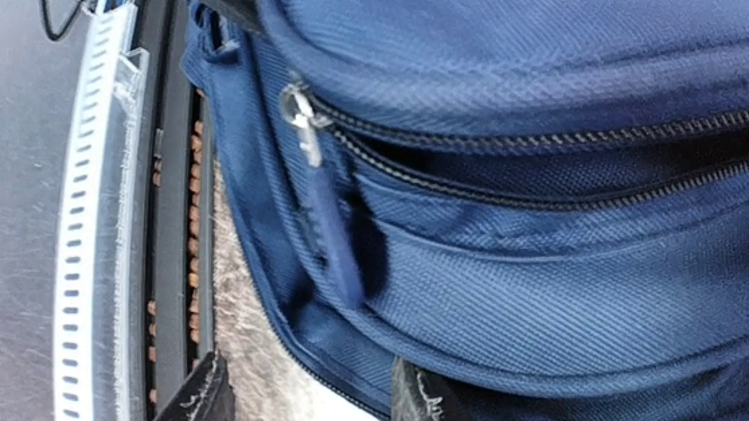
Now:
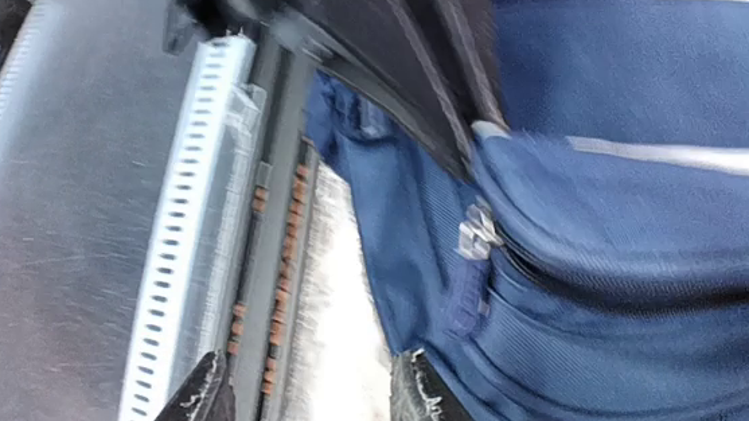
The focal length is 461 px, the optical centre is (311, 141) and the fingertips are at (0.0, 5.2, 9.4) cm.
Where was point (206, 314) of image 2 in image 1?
[115, 317]
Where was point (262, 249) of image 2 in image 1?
[164, 228]
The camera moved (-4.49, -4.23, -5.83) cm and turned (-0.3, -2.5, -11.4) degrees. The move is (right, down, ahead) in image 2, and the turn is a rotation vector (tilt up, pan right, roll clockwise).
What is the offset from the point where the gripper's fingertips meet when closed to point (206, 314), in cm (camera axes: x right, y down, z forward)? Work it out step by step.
Match in image 1: (115, 317)
Lens distortion: too large to triangulate
Depth by eye ≈ 29.5 cm
Right of the camera ≈ -7.2 cm
Down from the camera ≈ 11.8 cm
From the fingertips = (right, down, depth) - fingertips = (-7.2, 11.8, 29.5) - (0.0, 5.2, 9.4) = (-7.2, 6.6, 20.1) cm
Would the fingertips close on that exact spot? no
